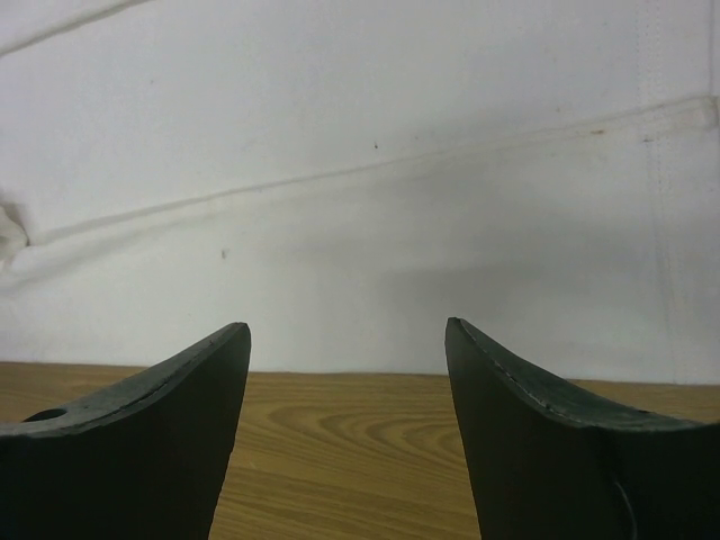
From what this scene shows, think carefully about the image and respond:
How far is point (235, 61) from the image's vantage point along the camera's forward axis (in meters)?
0.212

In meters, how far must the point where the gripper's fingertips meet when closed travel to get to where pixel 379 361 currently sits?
0.085

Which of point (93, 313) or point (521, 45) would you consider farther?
point (93, 313)

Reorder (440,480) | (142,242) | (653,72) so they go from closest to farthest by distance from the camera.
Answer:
(653,72)
(440,480)
(142,242)

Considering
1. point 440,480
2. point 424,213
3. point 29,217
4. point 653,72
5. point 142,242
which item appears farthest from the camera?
point 29,217

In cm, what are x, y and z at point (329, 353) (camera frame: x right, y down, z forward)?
(-1.8, 4.3, 23.9)

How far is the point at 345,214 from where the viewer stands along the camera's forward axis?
212 millimetres

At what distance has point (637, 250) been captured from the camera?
16.9 centimetres

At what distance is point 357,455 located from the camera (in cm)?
25.1

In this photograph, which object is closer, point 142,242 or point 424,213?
point 424,213

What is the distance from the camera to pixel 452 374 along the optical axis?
14.2cm

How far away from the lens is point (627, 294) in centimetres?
17.4

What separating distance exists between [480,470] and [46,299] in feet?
1.107

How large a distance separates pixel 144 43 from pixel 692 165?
10.04 inches

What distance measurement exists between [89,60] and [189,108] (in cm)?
7.3

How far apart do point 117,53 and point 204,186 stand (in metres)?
0.085

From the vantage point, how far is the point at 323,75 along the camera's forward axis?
197mm

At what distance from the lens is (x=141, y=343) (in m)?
0.294

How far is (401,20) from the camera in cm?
17.8

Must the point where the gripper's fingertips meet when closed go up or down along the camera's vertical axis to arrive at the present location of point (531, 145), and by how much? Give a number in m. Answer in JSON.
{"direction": "up", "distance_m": 0.069}

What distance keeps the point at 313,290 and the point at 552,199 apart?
4.79 inches

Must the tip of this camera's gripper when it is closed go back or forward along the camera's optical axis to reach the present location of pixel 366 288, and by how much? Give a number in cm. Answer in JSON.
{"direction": "forward", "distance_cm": 7.0}

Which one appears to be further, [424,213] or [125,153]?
[125,153]

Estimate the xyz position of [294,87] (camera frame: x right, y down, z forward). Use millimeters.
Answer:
(-31, -86, 204)

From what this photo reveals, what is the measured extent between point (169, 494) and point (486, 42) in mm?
178

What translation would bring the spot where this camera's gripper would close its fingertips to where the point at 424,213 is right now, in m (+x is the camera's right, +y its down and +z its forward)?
(0.033, -0.046, 0.048)

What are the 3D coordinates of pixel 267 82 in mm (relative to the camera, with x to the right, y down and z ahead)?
(-45, -90, 209)
